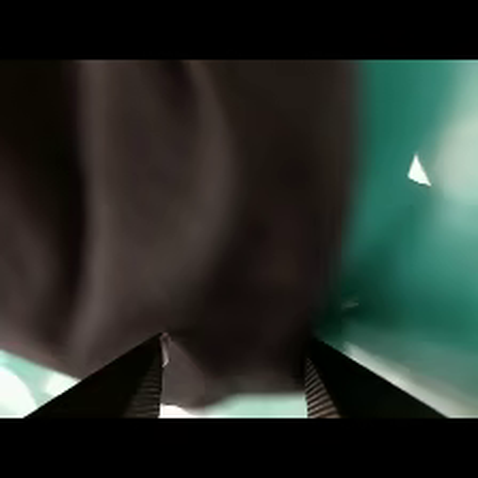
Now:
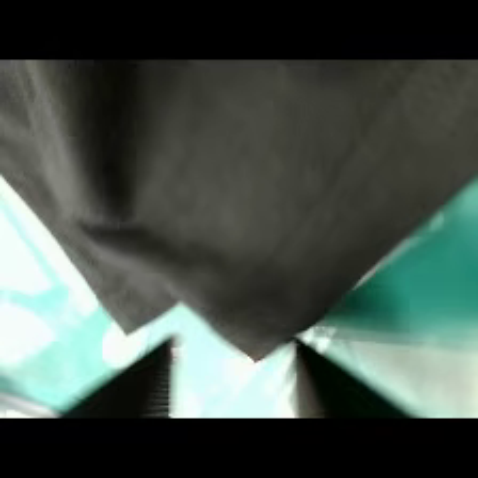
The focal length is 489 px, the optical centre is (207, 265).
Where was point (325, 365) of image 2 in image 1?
on the gripper
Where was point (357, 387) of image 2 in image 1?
on the gripper
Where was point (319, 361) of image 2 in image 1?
on the gripper
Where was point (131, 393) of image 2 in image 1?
on the gripper
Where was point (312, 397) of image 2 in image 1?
on the gripper
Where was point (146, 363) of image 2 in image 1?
on the gripper
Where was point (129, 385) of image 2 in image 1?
on the gripper
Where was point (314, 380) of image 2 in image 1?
on the gripper
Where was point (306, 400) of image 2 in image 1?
on the gripper
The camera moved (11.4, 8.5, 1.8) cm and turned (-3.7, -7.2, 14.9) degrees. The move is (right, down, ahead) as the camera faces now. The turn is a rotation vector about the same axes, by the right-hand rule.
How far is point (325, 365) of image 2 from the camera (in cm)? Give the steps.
In image 1: it moves with the camera, so can't triangulate
Estimated depth ≈ 13.5 cm
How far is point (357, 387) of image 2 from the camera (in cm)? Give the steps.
In image 1: it moves with the camera, so can't triangulate
Estimated depth ≈ 12.0 cm
